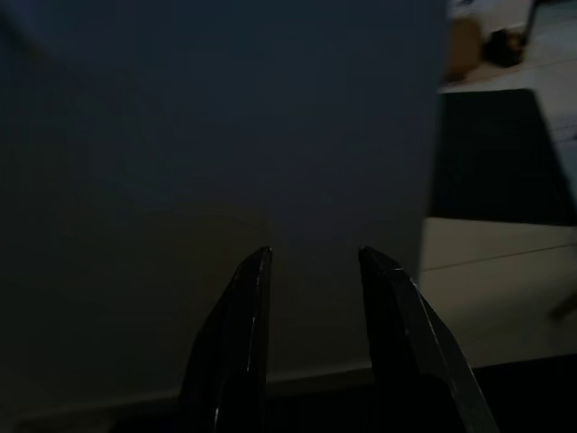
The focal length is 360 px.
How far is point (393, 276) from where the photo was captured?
87 mm

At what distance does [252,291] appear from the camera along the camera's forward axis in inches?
3.33

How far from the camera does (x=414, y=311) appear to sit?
0.077 m

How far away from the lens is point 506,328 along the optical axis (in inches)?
35.01

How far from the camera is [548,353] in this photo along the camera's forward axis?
84.6cm

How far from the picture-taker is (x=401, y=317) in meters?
0.075
